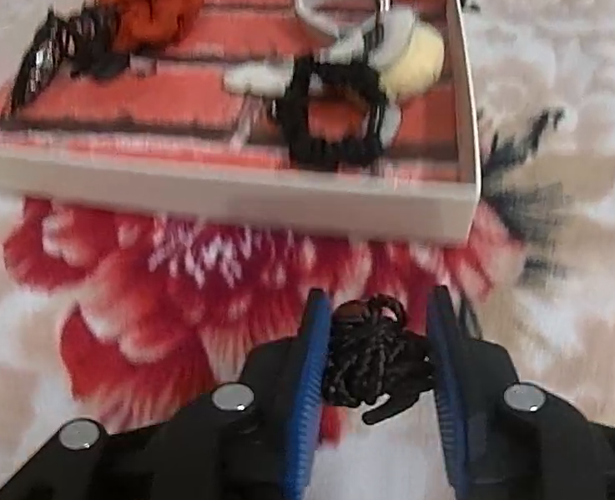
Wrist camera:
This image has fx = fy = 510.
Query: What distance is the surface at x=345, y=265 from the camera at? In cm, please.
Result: Roughly 22.9 cm.
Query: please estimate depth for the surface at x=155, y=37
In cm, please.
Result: Roughly 32.1 cm.
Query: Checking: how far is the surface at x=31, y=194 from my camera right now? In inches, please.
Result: Roughly 10.2 in.
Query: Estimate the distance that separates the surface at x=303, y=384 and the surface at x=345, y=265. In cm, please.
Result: Roughly 14.7 cm.
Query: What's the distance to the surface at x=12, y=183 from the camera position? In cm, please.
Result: Roughly 25.3 cm.
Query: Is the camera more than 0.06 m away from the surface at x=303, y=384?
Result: Yes.
